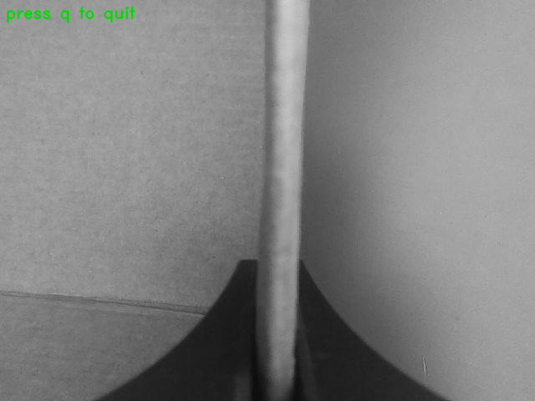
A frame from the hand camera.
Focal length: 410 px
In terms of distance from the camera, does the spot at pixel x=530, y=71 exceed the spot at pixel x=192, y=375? Yes.
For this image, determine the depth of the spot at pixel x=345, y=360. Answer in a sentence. The camera sees the spot at pixel x=345, y=360 at a depth of 0.071 m.
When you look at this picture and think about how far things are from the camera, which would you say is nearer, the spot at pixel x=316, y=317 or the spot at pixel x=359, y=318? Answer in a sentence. Weighing the spot at pixel x=316, y=317 against the spot at pixel x=359, y=318 for camera distance, the nearer is the spot at pixel x=316, y=317.
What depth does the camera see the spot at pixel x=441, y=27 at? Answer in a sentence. From where the picture was taken, the spot at pixel x=441, y=27 is about 0.313 m away.
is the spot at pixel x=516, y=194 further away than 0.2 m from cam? Yes.
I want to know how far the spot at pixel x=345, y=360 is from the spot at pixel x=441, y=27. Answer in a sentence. Taking depth into account, the spot at pixel x=345, y=360 and the spot at pixel x=441, y=27 are 0.306 m apart.
